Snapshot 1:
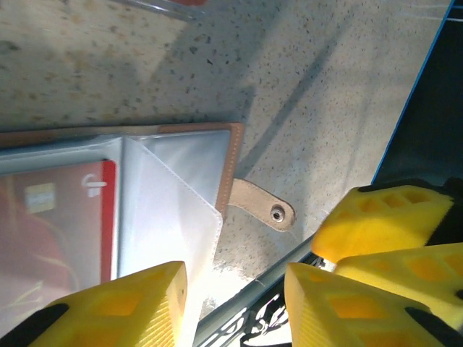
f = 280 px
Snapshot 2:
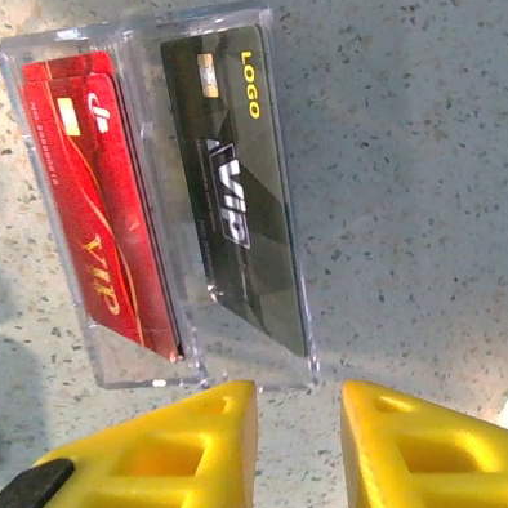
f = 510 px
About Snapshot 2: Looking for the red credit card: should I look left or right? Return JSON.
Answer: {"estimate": "left"}
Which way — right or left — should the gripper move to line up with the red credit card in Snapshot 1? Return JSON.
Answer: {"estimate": "left"}
